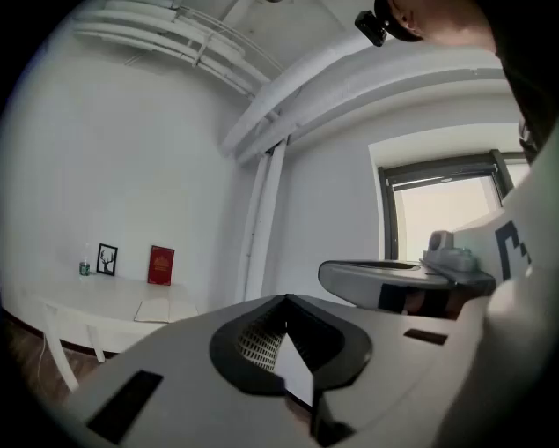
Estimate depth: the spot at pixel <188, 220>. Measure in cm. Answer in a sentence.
From the viewpoint of this photo, the spot at pixel <188, 220> is 95.8cm away.

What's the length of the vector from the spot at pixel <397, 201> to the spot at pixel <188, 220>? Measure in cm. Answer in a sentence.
From the spot at pixel <397, 201> to the spot at pixel <188, 220> it is 150.8cm.

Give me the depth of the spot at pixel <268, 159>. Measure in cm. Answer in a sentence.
In this image, the depth of the spot at pixel <268, 159> is roughly 107.3cm.

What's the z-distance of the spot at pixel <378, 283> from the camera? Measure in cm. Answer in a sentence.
The z-distance from the camera to the spot at pixel <378, 283> is 7.5cm.

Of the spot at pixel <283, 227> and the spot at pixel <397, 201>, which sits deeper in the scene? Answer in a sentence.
Depth comparison of the spot at pixel <283, 227> and the spot at pixel <397, 201>: the farther is the spot at pixel <283, 227>.

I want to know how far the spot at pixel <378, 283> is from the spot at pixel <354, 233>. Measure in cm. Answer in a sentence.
The estimated distance from the spot at pixel <354, 233> to the spot at pixel <378, 283> is 63.6cm.

